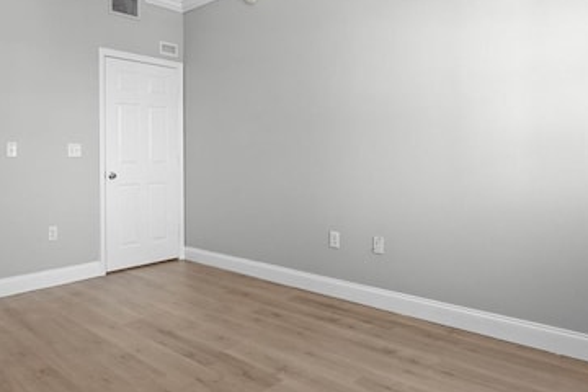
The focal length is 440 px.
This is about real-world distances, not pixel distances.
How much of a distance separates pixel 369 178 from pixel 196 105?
2.12 m

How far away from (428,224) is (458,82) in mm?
961

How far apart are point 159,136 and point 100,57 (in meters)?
1.00

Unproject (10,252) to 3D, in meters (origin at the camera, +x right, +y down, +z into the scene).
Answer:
(-2.33, 0.47, 3.31)

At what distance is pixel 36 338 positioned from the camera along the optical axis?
2.58 meters

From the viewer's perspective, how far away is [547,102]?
275cm

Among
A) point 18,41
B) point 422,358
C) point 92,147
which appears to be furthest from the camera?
point 92,147

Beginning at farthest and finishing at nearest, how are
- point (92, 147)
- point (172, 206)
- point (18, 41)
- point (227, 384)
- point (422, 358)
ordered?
point (172, 206) → point (92, 147) → point (18, 41) → point (422, 358) → point (227, 384)

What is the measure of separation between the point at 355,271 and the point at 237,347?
4.08 feet

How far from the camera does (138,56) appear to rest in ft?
13.6

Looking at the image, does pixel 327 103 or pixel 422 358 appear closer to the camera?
pixel 422 358

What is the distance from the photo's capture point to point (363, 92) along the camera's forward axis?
11.2 ft

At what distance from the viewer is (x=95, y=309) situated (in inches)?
123

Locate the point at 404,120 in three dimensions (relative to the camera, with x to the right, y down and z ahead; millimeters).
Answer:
(744, -554, 3245)

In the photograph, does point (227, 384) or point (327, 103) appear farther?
point (327, 103)

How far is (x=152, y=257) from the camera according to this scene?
4.47 m

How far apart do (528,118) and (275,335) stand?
1.99 meters

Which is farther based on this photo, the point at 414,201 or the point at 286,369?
the point at 414,201

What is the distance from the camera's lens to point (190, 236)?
15.5ft

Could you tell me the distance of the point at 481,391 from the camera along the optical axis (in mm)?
2368

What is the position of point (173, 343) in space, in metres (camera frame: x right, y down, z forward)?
(-0.74, 0.87, 2.63)

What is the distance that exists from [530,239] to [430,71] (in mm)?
1200

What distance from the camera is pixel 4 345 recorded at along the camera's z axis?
245cm
